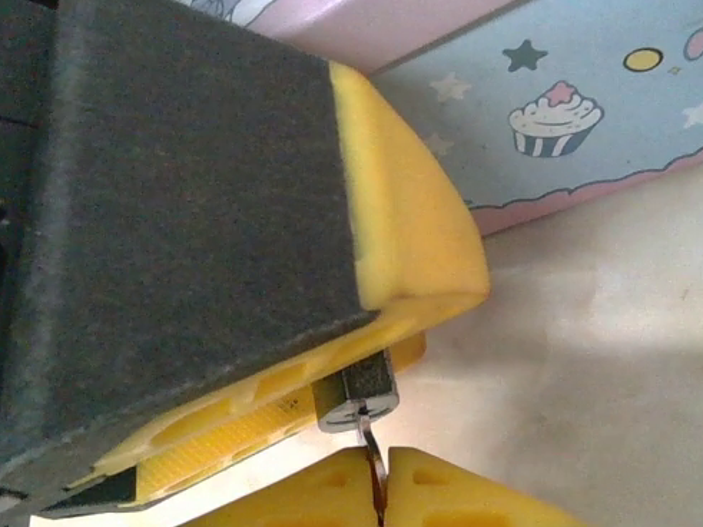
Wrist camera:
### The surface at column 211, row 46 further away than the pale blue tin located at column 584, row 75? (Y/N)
N

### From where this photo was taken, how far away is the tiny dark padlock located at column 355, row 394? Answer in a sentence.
The estimated depth of the tiny dark padlock located at column 355, row 394 from the camera is 9.0 centimetres.

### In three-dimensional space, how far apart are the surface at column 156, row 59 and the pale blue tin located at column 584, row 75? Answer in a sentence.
Going straight from the surface at column 156, row 59 to the pale blue tin located at column 584, row 75 covers 6.8 centimetres.

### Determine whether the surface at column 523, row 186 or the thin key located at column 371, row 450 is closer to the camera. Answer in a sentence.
In the depth comparison of the surface at column 523, row 186 and the thin key located at column 371, row 450, the closer one is the thin key located at column 371, row 450.

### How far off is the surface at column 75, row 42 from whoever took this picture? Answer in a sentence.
The distance between the lens and the surface at column 75, row 42 is 6.4 centimetres.

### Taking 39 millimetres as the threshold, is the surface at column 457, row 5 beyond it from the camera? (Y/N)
Y

